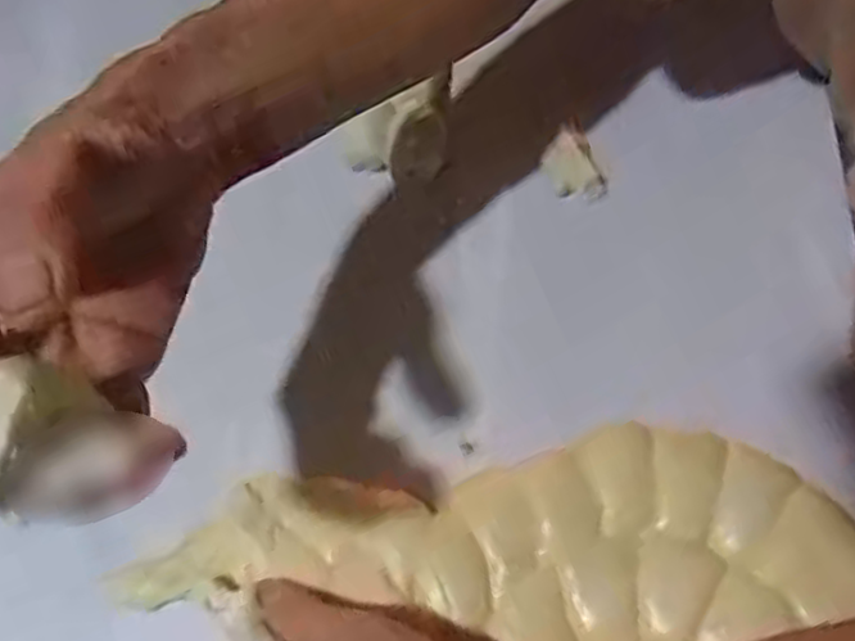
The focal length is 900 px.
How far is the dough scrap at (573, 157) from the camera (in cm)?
48.0
